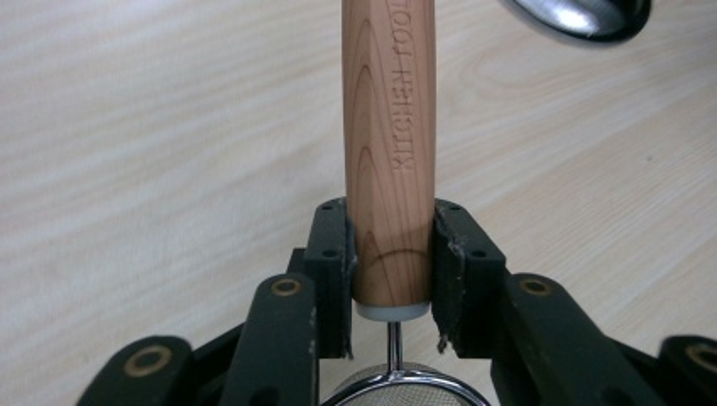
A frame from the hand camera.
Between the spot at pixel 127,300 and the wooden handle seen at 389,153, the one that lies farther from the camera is the spot at pixel 127,300.
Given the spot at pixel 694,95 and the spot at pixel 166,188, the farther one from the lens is the spot at pixel 694,95.
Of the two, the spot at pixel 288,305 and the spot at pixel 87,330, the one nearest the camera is the spot at pixel 288,305.
